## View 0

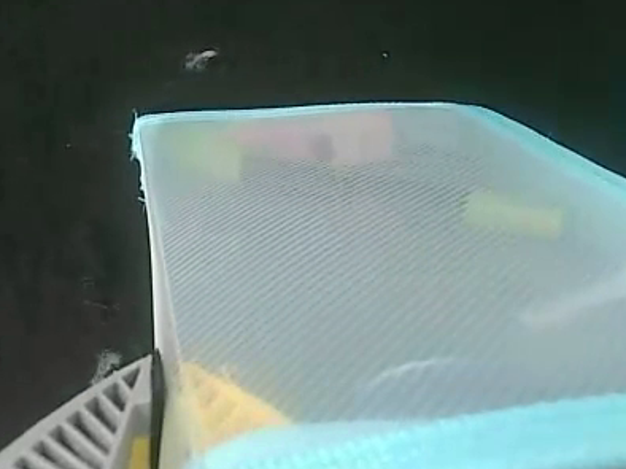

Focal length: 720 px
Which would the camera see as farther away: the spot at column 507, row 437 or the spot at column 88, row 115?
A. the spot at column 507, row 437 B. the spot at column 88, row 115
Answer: B
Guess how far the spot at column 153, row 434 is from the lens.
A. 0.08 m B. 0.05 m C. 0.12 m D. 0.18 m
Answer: C
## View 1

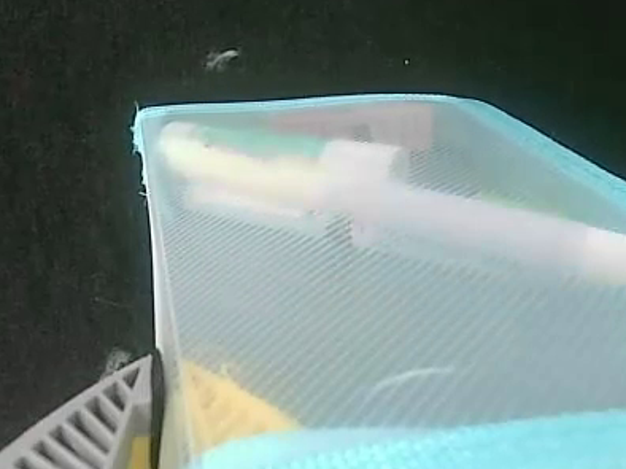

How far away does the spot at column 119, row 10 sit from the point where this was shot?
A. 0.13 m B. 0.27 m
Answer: B
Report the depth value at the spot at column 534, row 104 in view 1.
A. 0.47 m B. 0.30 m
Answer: B
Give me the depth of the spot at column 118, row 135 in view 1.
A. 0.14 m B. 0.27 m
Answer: B
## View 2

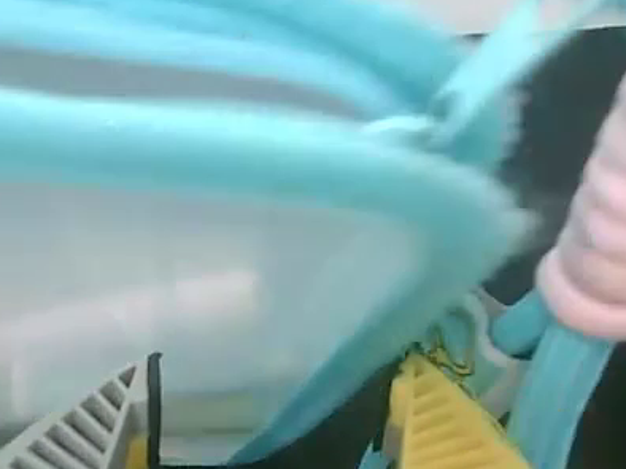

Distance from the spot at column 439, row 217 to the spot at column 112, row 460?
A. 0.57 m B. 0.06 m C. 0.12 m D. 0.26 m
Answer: B
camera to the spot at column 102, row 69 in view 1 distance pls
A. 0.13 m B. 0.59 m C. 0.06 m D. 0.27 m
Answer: D
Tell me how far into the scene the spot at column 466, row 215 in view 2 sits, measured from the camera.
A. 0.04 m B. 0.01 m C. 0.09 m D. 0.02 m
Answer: C
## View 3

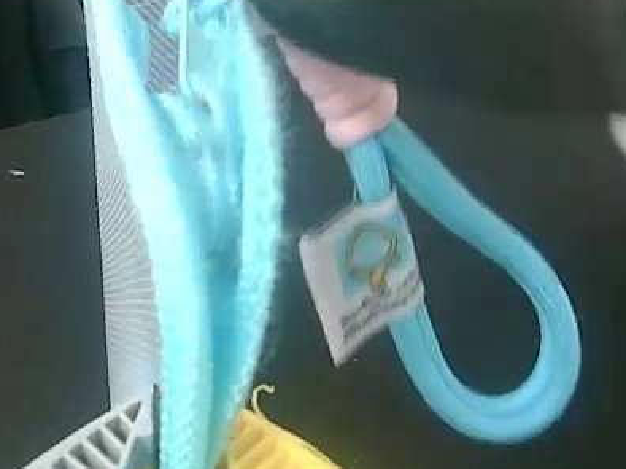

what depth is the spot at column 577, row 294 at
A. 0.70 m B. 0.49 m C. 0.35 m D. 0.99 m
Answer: C
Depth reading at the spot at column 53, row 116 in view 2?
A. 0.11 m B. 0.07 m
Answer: B
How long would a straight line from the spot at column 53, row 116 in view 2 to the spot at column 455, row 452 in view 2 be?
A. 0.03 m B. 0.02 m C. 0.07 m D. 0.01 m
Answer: C
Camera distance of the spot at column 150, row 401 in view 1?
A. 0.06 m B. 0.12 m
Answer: B
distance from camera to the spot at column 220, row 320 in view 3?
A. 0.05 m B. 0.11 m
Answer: B
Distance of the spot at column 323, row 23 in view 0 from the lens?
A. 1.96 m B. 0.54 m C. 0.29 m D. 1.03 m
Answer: C
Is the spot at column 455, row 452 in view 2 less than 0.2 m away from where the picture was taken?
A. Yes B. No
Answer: A
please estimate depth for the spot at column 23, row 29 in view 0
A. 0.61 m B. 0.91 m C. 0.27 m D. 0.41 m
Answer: C
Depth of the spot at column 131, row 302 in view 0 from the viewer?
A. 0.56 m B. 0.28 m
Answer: B
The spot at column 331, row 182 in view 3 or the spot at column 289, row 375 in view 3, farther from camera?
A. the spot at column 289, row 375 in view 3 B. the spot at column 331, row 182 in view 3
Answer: B
